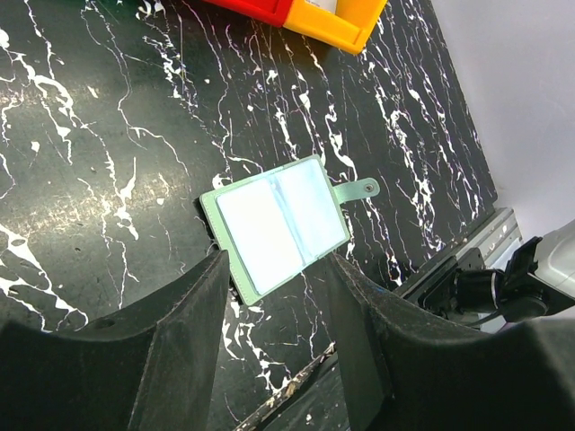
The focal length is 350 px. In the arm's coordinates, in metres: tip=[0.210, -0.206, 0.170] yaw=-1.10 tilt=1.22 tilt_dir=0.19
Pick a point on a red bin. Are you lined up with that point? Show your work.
Red bin: pixel (264, 13)
Spot straight below the gripper: (153, 282)
Offset right in the image ≈ 0.067 m
Offset up in the image ≈ 0.260 m
Image right, in the arm's axes = (cos(yaw), sin(yaw)) = (cos(-1.10), sin(-1.10)) = (0.454, -0.891)
Image up, in the arm's axes = (-sin(yaw), cos(yaw)) = (0.891, 0.454)
Move = offset right * image right + offset up * image up = 0.067 * (0.454, -0.891) + 0.260 * (0.891, 0.454) = (0.262, 0.058) m
New position = tip + move = (0.210, -0.206) + (0.262, 0.058) = (0.472, -0.148) m
Distance to move = sqrt(0.262^2 + 0.058^2) = 0.268 m
Lined up (within 0.02 m)? 0.268 >= 0.02, so no
